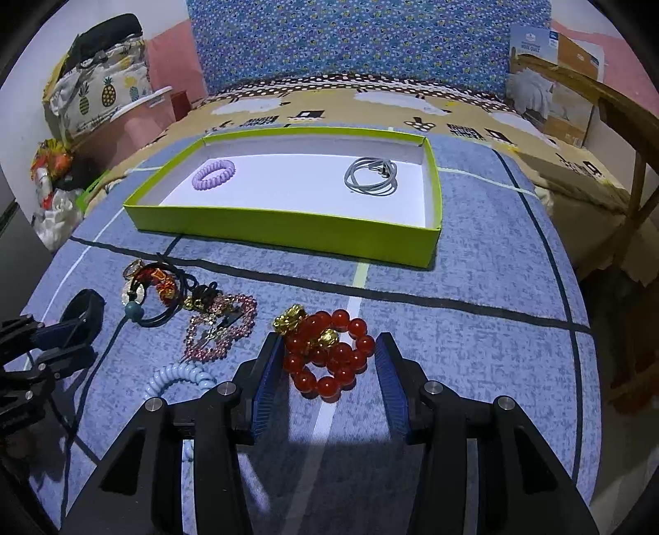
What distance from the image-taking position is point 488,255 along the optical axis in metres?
0.154

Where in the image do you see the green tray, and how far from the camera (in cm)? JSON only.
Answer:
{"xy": [288, 232], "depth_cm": 15.6}

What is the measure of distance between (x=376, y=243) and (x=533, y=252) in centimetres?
13.5

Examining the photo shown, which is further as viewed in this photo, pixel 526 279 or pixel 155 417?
pixel 526 279

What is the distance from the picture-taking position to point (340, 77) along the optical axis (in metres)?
0.959

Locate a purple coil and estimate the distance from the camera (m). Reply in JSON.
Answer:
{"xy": [213, 173], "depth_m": 0.256}

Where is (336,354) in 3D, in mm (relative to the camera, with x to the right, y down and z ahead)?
(4, 36, 113)

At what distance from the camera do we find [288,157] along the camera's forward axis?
0.848ft

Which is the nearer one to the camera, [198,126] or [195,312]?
[195,312]

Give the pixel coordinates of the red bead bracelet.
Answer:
(327,356)

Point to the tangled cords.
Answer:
(165, 292)

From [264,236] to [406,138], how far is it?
6.84 inches

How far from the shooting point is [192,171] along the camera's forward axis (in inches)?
10.63

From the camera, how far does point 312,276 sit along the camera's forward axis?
0.153 m

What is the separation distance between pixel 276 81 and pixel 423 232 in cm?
137.6

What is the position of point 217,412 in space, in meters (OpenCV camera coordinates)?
(-0.034, 0.041, 0.064)

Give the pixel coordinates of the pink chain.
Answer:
[220,329]

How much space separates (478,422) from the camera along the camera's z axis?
0.060 m

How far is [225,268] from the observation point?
0.162 m

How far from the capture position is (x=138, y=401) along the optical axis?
103 mm

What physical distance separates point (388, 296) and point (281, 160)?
0.646ft

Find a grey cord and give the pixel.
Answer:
(370, 175)
